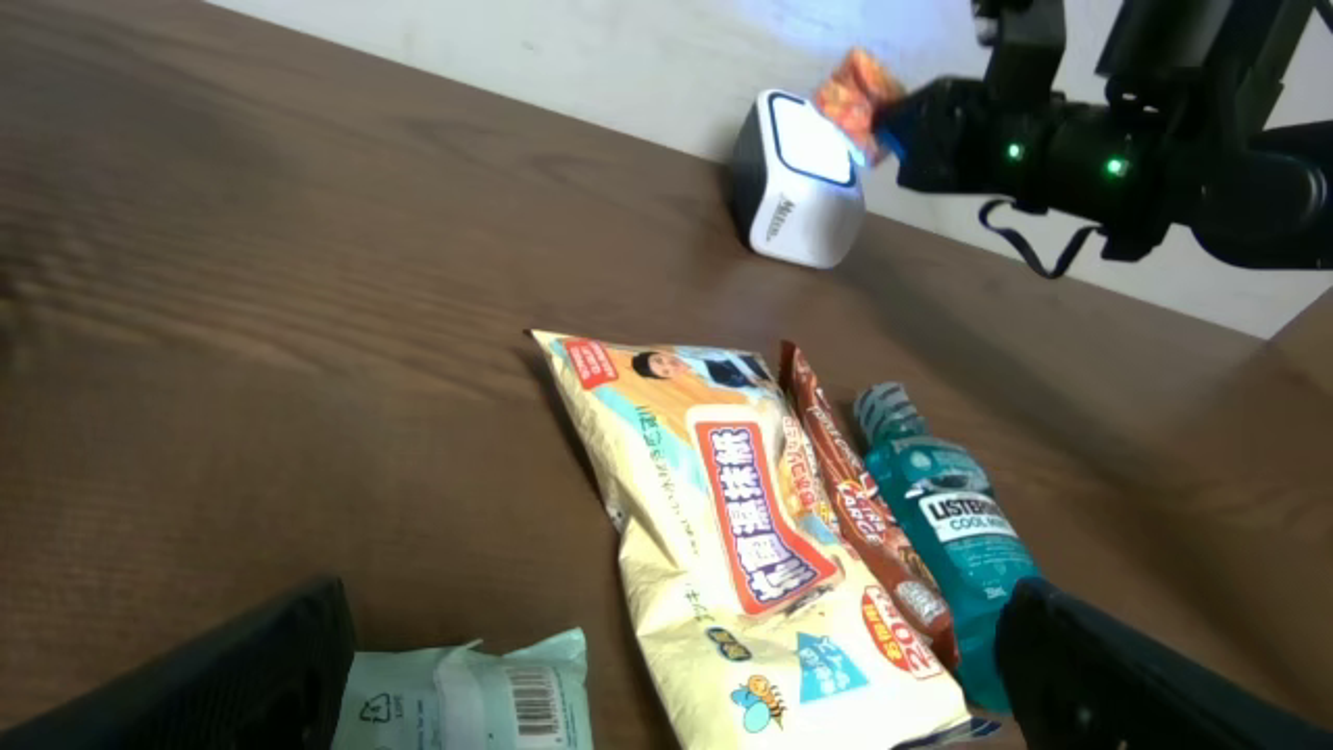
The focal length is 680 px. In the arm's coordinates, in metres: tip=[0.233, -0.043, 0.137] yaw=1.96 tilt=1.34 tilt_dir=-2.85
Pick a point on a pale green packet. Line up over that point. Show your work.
Pale green packet: at (432, 698)
Going straight down, the gripper lands: below the picture
Offset right in the picture: about -0.022 m
Offset up in the picture: about 0.035 m
Picture right, in the arm's axes = (cos(yaw), sin(yaw)) = (cos(1.96), sin(1.96)) = (-0.379, 0.925)
Picture up, in the arm's axes = (-sin(yaw), cos(yaw)) = (-0.925, -0.379)
Move = offset right * picture right + offset up * picture up = -0.022 * (-0.379, 0.925) + 0.035 * (-0.925, -0.379) = (-0.024, -0.034) m
Target = tip + move = (0.233, -0.043) + (-0.024, -0.034) = (0.209, -0.077) m
Distance to move = sqrt((-0.024)^2 + (-0.034)^2) = 0.042 m
Lined up before moving (within 0.02 m)? 0.042 >= 0.02, so no
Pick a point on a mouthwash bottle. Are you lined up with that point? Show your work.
Mouthwash bottle: at (932, 480)
Going straight down, the gripper lands: below the picture
Offset right in the picture: about 0.184 m
Offset up in the picture: about 0.172 m
Picture right, in the arm's axes = (cos(yaw), sin(yaw)) = (cos(1.96), sin(1.96)) = (-0.379, 0.925)
Picture up, in the arm's axes = (-sin(yaw), cos(yaw)) = (-0.925, -0.379)
Move = offset right * picture right + offset up * picture up = 0.184 * (-0.379, 0.925) + 0.172 * (-0.925, -0.379) = (-0.229, 0.105) m
Target = tip + move = (0.233, -0.043) + (-0.229, 0.105) = (0.004, 0.062) m
Distance to move = sqrt((-0.229)^2 + 0.105^2) = 0.252 m
Lined up (within 0.02 m)? 0.252 >= 0.02, so no
